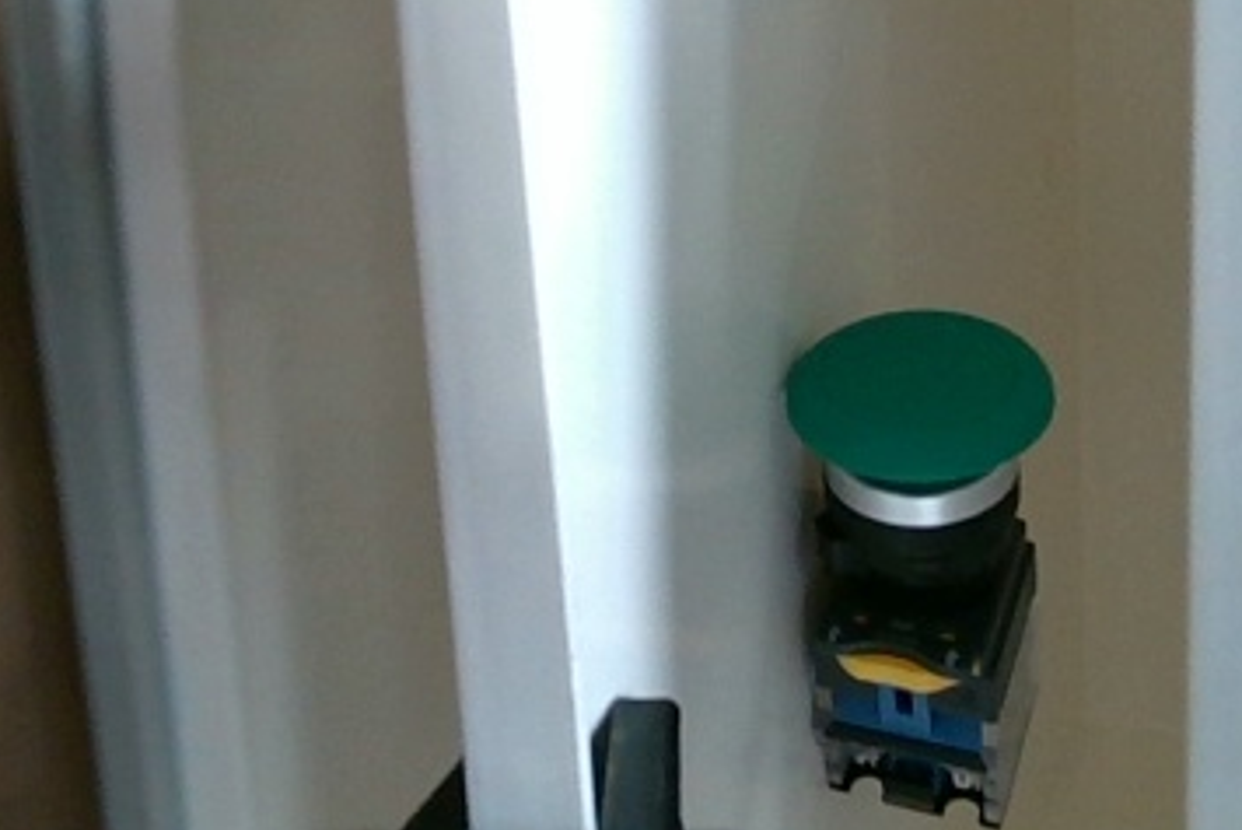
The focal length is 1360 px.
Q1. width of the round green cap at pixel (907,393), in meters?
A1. 0.039

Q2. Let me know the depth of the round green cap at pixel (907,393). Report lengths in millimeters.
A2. 202

